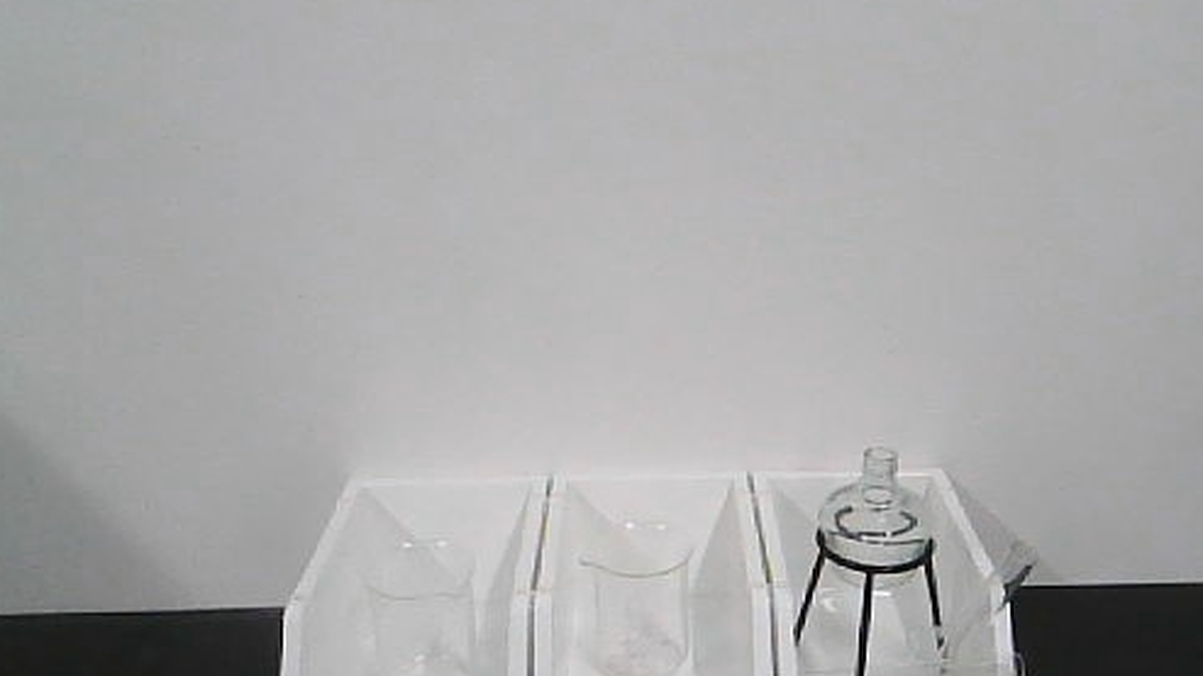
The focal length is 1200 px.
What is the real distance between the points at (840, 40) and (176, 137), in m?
0.465
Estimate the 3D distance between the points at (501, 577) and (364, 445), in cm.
15.0
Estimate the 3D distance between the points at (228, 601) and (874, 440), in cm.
54.1
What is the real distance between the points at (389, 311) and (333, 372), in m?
0.067
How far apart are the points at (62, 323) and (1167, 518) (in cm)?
87.6
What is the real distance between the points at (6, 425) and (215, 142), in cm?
27.9
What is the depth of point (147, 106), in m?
0.822
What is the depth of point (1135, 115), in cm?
86.3
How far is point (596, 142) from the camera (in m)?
0.847
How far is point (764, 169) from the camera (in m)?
0.859
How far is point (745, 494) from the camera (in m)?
0.939
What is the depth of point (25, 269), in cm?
85.7
